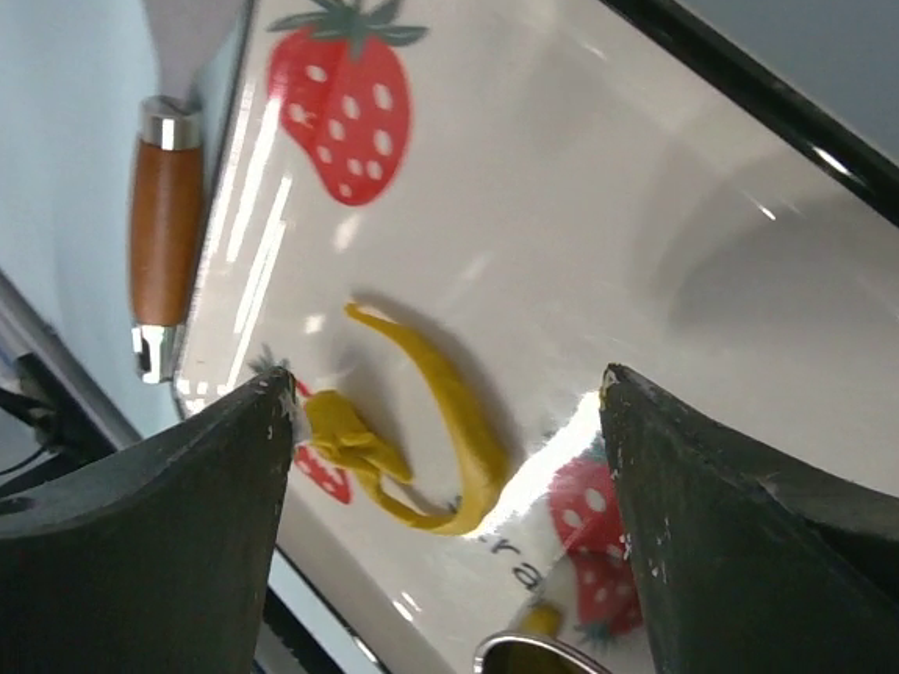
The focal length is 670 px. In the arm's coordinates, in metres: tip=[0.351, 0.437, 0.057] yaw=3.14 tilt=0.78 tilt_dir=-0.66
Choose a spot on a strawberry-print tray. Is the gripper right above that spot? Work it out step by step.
Strawberry-print tray: pixel (496, 177)
Spot straight below the gripper: (531, 321)
Error right in the image ≈ -0.011 m
Error up in the image ≈ 0.037 m
Image right, in the arm's axes = (cos(yaw), sin(yaw)) = (cos(3.14), sin(3.14)) = (-1.000, 0.002)
Image up, in the arm's axes = (-sin(yaw), cos(yaw)) = (-0.002, -1.000)
Move = error right × image right + error up × image up = -0.011 × (-1.000, 0.002) + 0.037 × (-0.002, -1.000) = (0.011, -0.037) m
Goal = tip + move = (0.351, 0.437) + (0.011, -0.037) = (0.362, 0.400) m
Distance to move = √(0.011² + (-0.037)²) = 0.039 m
Lined up (within 0.02 m)? 0.039 ≥ 0.02, so no
